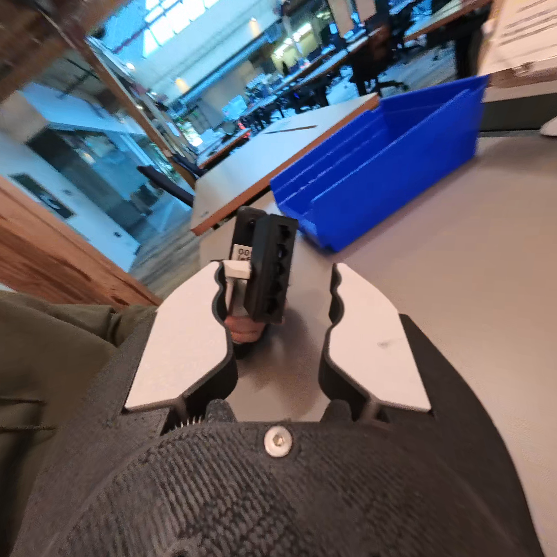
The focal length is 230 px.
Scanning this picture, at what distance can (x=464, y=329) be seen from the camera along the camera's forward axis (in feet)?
0.685

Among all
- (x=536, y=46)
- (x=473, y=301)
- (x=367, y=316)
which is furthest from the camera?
(x=536, y=46)

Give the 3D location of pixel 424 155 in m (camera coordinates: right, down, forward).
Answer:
(0.205, -0.172, 0.328)

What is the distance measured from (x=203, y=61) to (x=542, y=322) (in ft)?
22.732

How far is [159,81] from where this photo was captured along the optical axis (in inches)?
194.09

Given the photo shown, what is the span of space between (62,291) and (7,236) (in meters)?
0.186

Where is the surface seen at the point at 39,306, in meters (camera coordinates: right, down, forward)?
(-0.366, 0.042, 0.358)

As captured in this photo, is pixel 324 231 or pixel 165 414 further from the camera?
pixel 324 231

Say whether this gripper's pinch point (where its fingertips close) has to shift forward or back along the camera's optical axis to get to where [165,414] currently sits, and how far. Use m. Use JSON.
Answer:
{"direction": "back", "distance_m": 0.086}

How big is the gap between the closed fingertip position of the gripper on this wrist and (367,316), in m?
0.069

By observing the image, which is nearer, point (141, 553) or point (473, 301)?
point (141, 553)

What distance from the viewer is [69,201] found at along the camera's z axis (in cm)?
413.5

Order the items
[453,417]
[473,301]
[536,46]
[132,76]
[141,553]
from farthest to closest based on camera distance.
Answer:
[132,76] → [536,46] → [473,301] → [453,417] → [141,553]

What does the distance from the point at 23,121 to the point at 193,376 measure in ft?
20.371

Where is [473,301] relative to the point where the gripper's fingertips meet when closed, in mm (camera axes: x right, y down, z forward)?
(184, 30, 75)

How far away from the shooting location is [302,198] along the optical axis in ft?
1.665

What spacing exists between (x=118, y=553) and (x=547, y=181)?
1.423 ft

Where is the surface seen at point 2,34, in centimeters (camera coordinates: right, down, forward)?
(-378.0, -333.9, 320.0)

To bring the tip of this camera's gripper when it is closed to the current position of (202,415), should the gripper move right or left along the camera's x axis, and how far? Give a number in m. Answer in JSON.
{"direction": "left", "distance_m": 0.023}

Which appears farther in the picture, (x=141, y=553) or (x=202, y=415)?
(x=202, y=415)

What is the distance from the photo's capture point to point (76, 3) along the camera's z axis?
334.7cm

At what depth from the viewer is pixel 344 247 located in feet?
1.230

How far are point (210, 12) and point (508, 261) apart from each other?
690.2 centimetres

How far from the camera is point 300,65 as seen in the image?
4499mm

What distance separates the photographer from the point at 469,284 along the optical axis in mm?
233

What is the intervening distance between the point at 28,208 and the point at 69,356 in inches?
25.86

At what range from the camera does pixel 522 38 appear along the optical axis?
25.2cm
